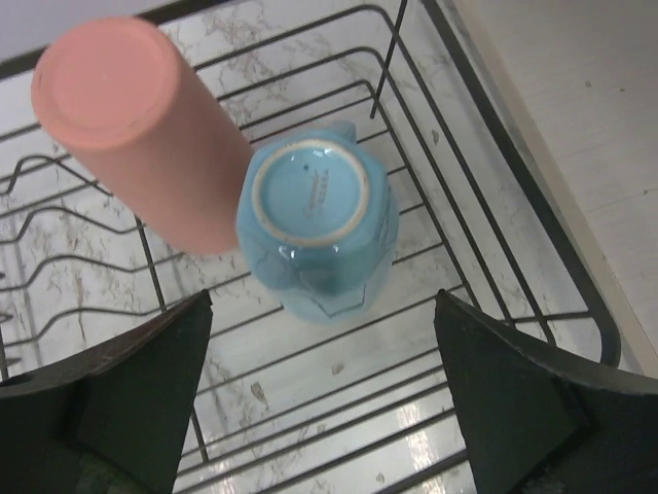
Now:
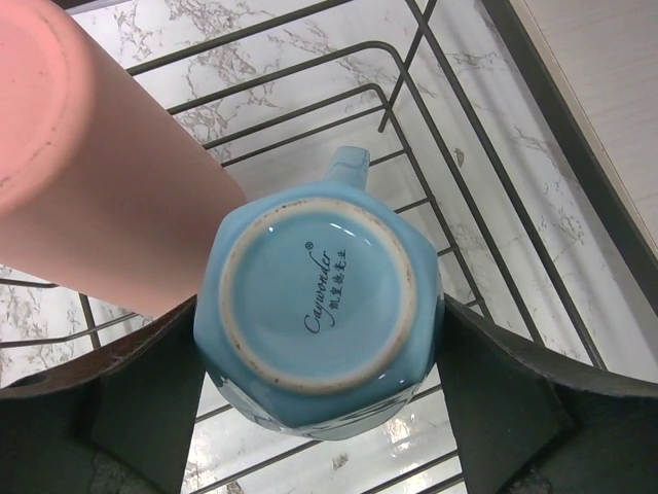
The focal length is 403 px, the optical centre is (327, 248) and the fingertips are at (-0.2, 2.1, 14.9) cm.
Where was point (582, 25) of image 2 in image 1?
[518, 30]
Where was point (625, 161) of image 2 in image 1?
[547, 130]
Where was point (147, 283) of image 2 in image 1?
[198, 213]
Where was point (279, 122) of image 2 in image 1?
[291, 111]
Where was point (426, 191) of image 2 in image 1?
[404, 161]
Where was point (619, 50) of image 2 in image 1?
[546, 49]
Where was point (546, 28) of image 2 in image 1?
[491, 33]
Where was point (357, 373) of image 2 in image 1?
[334, 235]
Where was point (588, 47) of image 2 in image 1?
[523, 47]
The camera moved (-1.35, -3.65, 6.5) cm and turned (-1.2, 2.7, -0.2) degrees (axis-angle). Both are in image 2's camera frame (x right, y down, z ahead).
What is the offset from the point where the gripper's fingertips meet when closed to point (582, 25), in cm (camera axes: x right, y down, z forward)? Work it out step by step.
Same point in image 1: (518, 30)
Lens distortion: small
Corrected for the turn = (518, 30) rotated by (1.2, -2.7, 0.2) degrees = (498, 24)
Parallax in x = 498 - 582 = -84 px
Pixels from centre = 498 - 327 = 171 px
Depth = (focal length * move right - pixels from centre * move ahead) / parallax = (403 * (-1.35) - 171 * 6.5) / (-84) = (-544.05 - 1111.5) / (-84) = -1655.55 / (-84) = 19.7 cm
Right of the camera ≈ 12.7 cm
Down from the camera ≈ -11.1 cm
Offset = (right, down, depth) - fingertips = (12.7, -11.1, 19.7) - (-0.2, 2.1, 14.9) = (12.9, -13.2, 4.8) cm
Between the fingers? no
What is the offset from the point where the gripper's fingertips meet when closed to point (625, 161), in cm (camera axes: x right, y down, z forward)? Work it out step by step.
Same point in image 1: (547, 130)
Lens distortion: small
Corrected for the turn = (547, 130) rotated by (1.2, -2.7, 0.2) degrees = (525, 124)
Parallax in x = 525 - 625 = -100 px
Pixels from centre = 525 - 327 = 198 px
Depth = (focal length * move right - pixels from centre * move ahead) / parallax = (403 * (-1.35) - 198 * 6.5) / (-100) = (-544.05 - 1287) / (-100) = -1831.05 / (-100) = 18.3 cm
Right of the camera ≈ 13.8 cm
Down from the camera ≈ -4.0 cm
Offset = (right, down, depth) - fingertips = (13.8, -4.0, 18.3) - (-0.2, 2.1, 14.9) = (14.0, -6.1, 3.4) cm
Between the fingers? no
